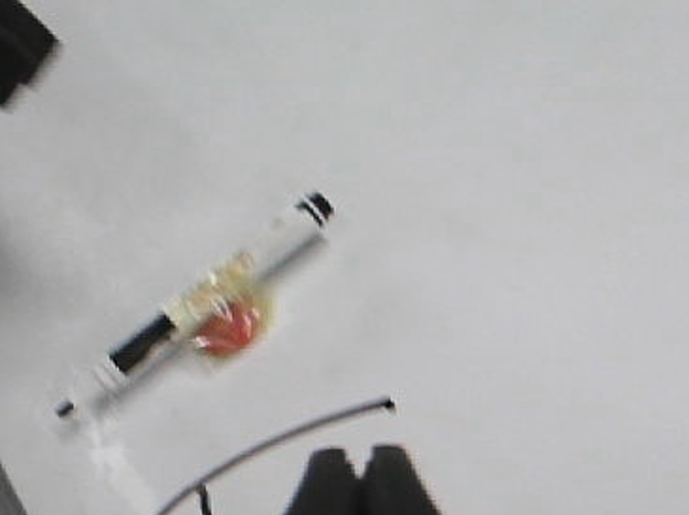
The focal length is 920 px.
Pick the nearer of the point at column 457, row 449 and the point at column 614, row 27. Answer: The point at column 457, row 449
Estimate depth: the point at column 176, row 402. Answer: 37.4 centimeters
depth from camera for the point at column 248, row 395 Answer: 36.7 centimeters
Compute the depth of the point at column 117, row 251 in camera coordinates. Answer: 42.2 centimeters
